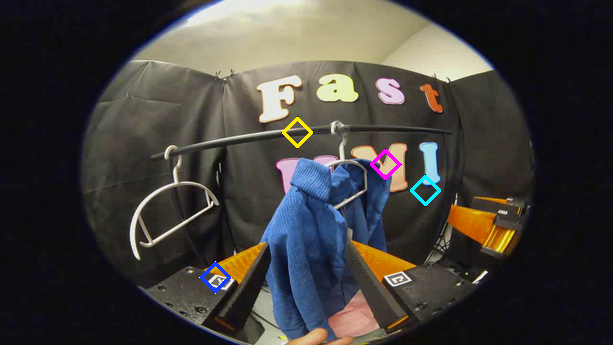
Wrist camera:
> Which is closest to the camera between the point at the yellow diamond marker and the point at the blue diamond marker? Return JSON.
{"value": "point at the blue diamond marker"}
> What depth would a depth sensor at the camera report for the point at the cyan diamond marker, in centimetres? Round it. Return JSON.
{"value_cm": 68}
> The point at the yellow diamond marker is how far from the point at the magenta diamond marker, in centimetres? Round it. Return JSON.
{"value_cm": 58}
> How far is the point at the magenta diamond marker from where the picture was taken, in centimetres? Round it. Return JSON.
{"value_cm": 69}
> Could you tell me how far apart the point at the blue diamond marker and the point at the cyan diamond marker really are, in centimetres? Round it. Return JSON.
{"value_cm": 96}
